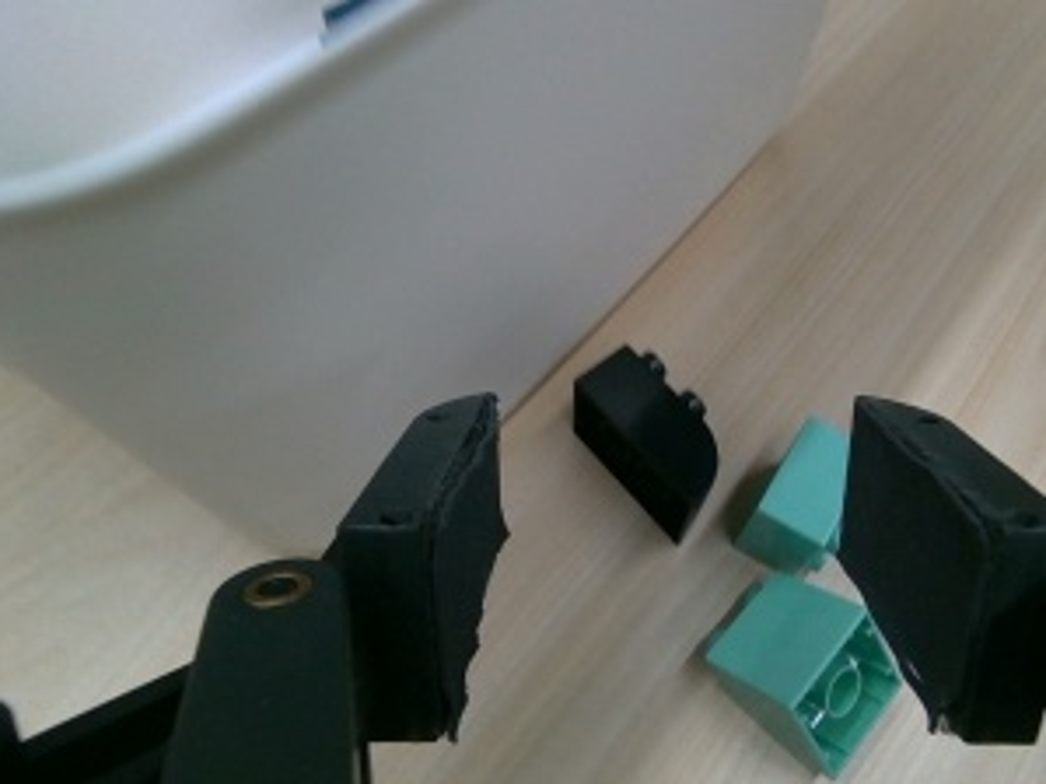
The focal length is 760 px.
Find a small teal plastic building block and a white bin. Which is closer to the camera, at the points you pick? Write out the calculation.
Small teal plastic building block: pixel (799, 659), depth ≈ 17.7 cm
White bin: pixel (295, 229), depth ≈ 10.3 cm
Depths: 10.3 < 17.7
Closer to the camera: white bin
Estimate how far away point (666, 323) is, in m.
0.25
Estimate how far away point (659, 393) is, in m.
0.20
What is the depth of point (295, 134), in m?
0.09
